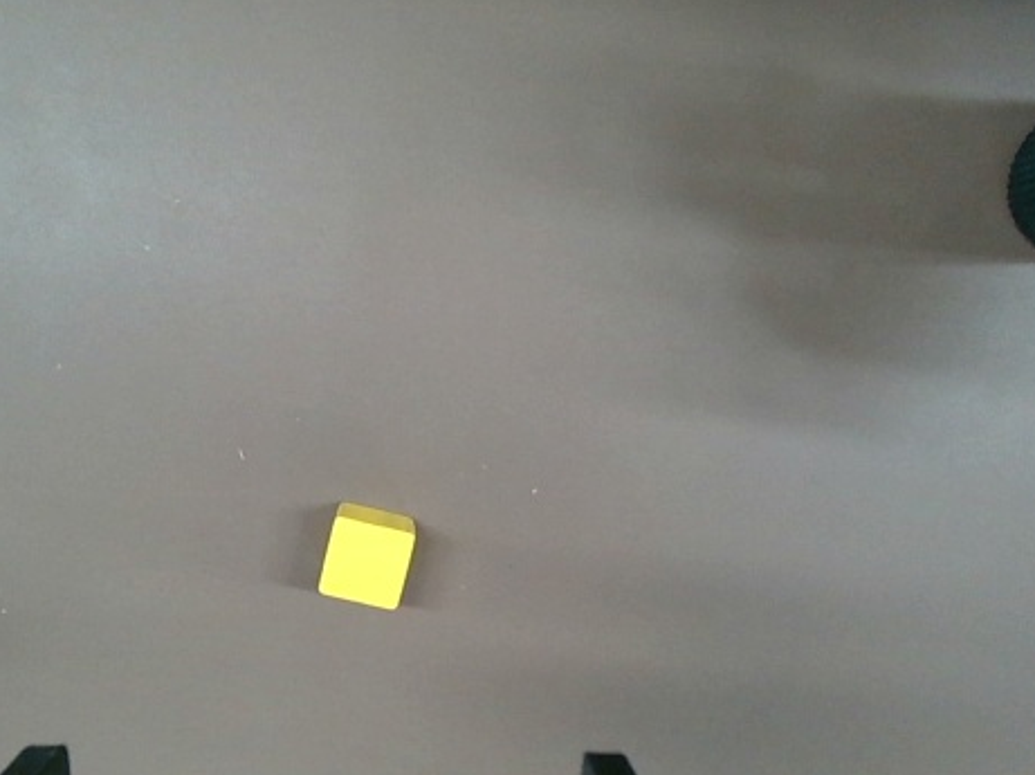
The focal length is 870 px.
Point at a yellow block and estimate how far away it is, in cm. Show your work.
Location: (364, 558)
Edge pixels: (327, 546), (412, 567)
Size in the image = √((412 − 327)² + (567 − 546)²) = 88 px
Actual size ≈ 5.3 cm
Distance from the camera = focal length × actual size / size in the image = 870 × 5.3 / 88 = 52.4 cm
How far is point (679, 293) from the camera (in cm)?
54.6
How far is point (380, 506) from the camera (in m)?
0.57
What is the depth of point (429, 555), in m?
0.57
